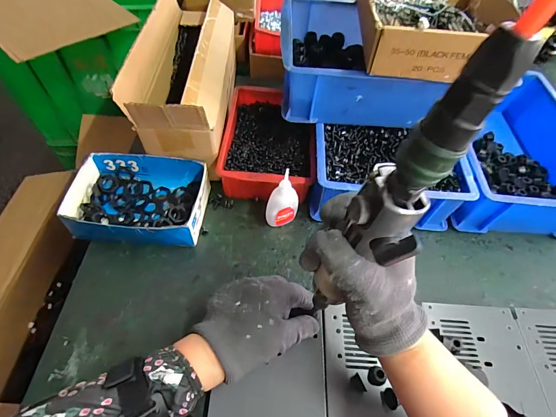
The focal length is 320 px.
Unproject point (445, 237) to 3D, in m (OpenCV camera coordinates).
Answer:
(0.239, 0.042, 0.453)

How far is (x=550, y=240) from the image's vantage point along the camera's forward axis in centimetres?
46.6

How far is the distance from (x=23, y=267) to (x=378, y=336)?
704 mm

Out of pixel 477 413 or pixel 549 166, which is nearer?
pixel 477 413

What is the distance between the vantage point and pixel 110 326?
0.353m

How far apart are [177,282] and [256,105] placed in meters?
0.308

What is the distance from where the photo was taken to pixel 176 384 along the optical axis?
0.255 metres

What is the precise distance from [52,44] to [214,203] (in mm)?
469

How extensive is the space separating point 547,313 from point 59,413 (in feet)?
1.681

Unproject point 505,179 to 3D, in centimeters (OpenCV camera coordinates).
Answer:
(35.6, -4.6, 50.0)

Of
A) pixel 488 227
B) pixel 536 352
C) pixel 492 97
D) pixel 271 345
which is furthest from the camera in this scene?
pixel 488 227

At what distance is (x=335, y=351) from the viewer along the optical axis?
344mm

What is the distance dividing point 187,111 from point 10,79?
2.551 ft

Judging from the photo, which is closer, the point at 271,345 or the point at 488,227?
the point at 271,345

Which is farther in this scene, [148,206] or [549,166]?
[549,166]

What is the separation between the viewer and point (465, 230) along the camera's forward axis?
458 millimetres

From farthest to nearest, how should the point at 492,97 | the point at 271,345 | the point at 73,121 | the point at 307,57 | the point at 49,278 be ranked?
the point at 73,121
the point at 49,278
the point at 307,57
the point at 271,345
the point at 492,97

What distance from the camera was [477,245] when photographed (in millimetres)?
452

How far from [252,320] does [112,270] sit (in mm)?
205

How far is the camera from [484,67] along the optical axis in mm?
128

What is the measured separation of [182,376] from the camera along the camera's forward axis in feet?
0.859

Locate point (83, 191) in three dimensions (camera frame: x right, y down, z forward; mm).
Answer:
(-258, -23, 423)

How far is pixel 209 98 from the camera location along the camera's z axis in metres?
0.427
